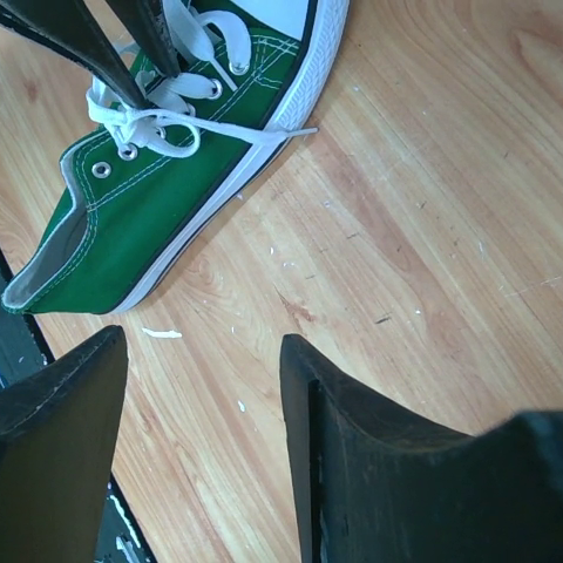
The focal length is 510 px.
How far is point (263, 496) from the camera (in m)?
0.302
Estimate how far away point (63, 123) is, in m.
0.361
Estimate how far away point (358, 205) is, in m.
0.249
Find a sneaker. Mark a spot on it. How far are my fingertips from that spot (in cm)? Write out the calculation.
Where the fingertips would meet: at (201, 339), depth ≈ 14.9 cm
Sneaker: at (162, 164), depth ≈ 25.8 cm
Ahead = object depth − fingertip depth = 25.8 − 14.9 = 10.9 cm
Right of the fingertips ≈ -2.4 cm
Down from the fingertips ≈ -7.6 cm
Total distance = √(ahead² + right² + down²) = √(10.9² + (-2.4)² + (-7.6)²) = 13.5 cm
